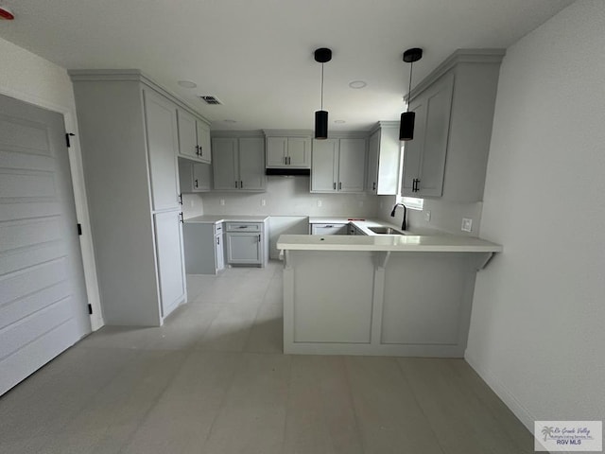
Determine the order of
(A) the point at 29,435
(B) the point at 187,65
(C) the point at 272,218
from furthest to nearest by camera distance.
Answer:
1. (C) the point at 272,218
2. (B) the point at 187,65
3. (A) the point at 29,435

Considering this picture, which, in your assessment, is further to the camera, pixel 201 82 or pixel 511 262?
pixel 201 82

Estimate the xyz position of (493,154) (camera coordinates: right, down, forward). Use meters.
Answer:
(1.41, -0.53, 1.75)

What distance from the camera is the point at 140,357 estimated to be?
2.03 meters

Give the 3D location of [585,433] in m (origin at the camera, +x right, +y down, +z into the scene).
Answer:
(1.37, 1.00, 1.14)

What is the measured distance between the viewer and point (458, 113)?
1.77m

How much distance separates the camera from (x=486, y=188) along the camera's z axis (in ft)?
5.98

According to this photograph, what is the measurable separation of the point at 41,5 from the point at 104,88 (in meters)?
0.85

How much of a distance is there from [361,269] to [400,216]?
1.88 meters

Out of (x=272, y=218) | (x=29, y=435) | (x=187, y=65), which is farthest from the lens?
(x=272, y=218)

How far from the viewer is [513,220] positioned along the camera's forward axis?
158cm

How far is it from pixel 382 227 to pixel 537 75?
237 cm

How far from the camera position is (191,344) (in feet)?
7.21

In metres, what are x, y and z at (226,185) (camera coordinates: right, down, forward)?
(-1.42, -0.77, 4.42)

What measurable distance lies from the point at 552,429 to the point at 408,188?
191cm

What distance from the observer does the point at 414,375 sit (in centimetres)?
186

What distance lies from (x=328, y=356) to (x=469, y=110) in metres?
2.26

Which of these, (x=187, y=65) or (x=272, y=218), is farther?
(x=272, y=218)

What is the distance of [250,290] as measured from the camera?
336 centimetres

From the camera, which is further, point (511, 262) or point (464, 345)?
point (464, 345)

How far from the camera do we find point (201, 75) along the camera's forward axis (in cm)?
211

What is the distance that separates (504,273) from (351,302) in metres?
1.11

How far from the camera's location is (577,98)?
121 centimetres
